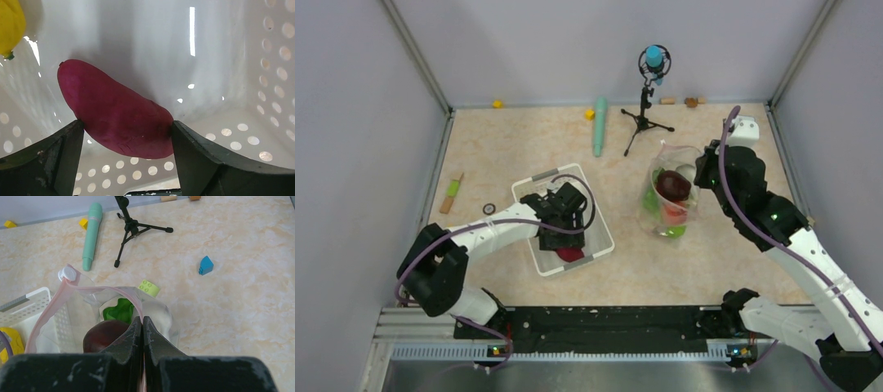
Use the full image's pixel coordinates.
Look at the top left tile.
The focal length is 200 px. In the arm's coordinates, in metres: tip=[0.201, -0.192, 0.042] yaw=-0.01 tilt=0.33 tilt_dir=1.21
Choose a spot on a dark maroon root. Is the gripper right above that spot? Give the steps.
Dark maroon root: pixel (120, 113)
Where the gripper would land: (125, 125)
Offset right in the image ≈ -0.004 m
Offset up in the image ≈ 0.019 m
Image right, in the arm's axes = (cos(yaw), sin(yaw)) = (cos(-0.01), sin(-0.01)) = (1.000, -0.010)
Image up, in the arm's axes = (-sin(yaw), cos(yaw)) = (0.010, 1.000)
Move = offset right × image right + offset up × image up = -0.004 × (1.000, -0.010) + 0.019 × (0.010, 1.000) = (-0.004, 0.019) m
Target = tip + move = (0.201, -0.192) + (-0.004, 0.019) = (0.197, -0.173) m
Length of the move = √((-0.004)² + 0.019²) = 0.019 m
Lined up (within 0.02 m)? 0.019 < 0.02, so yes
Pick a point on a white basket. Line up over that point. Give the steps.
White basket: pixel (249, 81)
Where the gripper would land: (125, 125)
Offset right in the image ≈ 0.108 m
Offset up in the image ≈ 0.019 m
Image right, in the arm's axes = (cos(yaw), sin(yaw)) = (cos(-0.01), sin(-0.01)) = (1.000, -0.010)
Image up, in the arm's axes = (-sin(yaw), cos(yaw)) = (0.010, 1.000)
Move = offset right × image right + offset up × image up = 0.108 × (1.000, -0.010) + 0.019 × (0.010, 1.000) = (0.108, 0.018) m
Target = tip + move = (0.201, -0.192) + (0.108, 0.018) = (0.309, -0.174) m
Length of the move = √(0.108² + 0.018²) = 0.109 m
Lined up before moving (within 0.02 m)? 0.109 ≥ 0.02, so no
